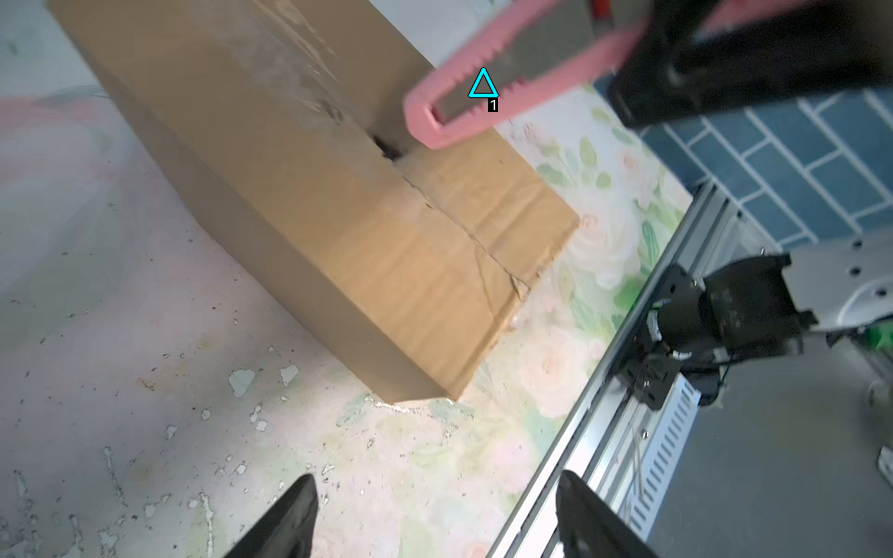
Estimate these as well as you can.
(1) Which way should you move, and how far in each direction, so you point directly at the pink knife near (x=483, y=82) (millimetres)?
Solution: 19 to the right / 104 up
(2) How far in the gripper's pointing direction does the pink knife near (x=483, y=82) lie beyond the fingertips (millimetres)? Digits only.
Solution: 69
